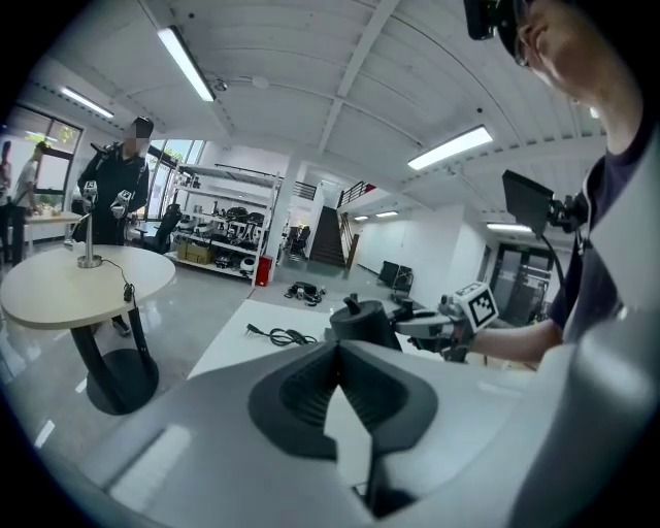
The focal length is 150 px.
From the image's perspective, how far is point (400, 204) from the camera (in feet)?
14.313

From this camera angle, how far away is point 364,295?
3.678 metres

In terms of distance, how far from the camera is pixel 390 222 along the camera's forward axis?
5.293 meters

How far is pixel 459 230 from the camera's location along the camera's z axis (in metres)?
2.845

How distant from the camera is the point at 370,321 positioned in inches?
9.16

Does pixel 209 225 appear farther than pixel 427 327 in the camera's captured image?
Yes

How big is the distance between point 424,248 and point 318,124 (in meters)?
3.690

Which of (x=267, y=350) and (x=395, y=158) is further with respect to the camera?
(x=395, y=158)

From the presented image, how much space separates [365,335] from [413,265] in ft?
14.393

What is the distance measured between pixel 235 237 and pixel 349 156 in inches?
104.47

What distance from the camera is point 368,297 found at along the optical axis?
3.704 metres

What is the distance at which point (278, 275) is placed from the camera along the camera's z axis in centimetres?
318.9

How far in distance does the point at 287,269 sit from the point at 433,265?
3422mm

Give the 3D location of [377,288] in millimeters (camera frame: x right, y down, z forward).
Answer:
(1134, 597, 3778)

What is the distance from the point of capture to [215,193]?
6.975 feet

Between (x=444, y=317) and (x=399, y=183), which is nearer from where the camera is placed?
(x=444, y=317)

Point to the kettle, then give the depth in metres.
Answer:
(361, 322), 0.232 metres

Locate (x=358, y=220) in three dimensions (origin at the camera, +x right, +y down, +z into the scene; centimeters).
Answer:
(96.3, -167.0, 565.5)
